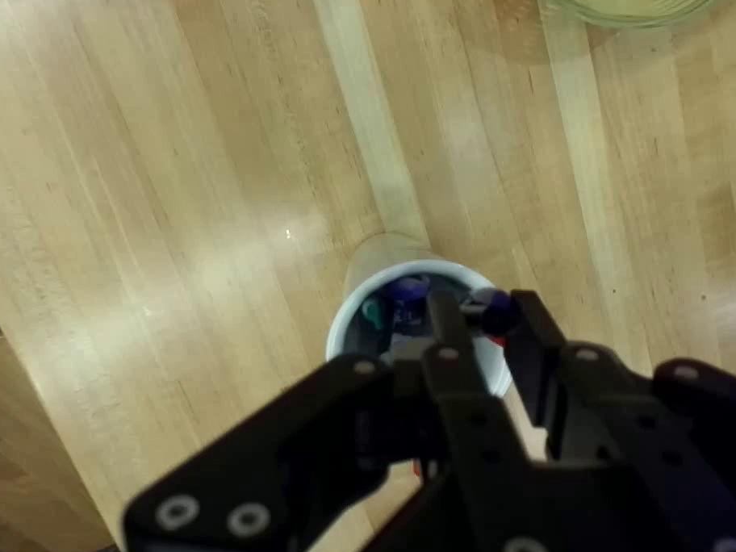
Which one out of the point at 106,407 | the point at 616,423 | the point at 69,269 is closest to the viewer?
the point at 616,423

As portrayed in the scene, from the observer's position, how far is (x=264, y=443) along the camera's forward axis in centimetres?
9.7

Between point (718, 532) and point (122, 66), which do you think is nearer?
point (718, 532)

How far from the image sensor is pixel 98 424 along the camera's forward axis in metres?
0.422

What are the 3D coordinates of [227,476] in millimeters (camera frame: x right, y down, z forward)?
(-21, 30, 90)

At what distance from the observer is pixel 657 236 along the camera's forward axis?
0.411 m

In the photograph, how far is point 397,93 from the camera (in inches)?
14.60

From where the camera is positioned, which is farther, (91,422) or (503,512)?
(91,422)

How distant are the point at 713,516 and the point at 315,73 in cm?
33.8

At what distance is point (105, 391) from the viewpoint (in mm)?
415

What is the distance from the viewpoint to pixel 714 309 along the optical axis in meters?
0.430

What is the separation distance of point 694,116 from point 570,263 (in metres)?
0.125

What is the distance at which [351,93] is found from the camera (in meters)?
0.369

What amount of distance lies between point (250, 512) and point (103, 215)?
33.9cm

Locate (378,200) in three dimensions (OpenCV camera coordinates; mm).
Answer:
(7, -50, 390)

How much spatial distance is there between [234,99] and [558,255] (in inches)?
9.38

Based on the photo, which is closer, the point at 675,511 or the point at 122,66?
the point at 675,511

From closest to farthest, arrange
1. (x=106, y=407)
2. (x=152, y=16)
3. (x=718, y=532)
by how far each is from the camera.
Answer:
(x=718, y=532), (x=152, y=16), (x=106, y=407)

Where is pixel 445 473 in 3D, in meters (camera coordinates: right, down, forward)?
(0.012, 0.031, 0.093)

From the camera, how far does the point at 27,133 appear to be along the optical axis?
0.364 metres

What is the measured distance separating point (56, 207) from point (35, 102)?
64 mm

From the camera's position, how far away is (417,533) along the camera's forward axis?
3.24 inches

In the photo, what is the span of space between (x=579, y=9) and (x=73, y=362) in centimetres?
38.2
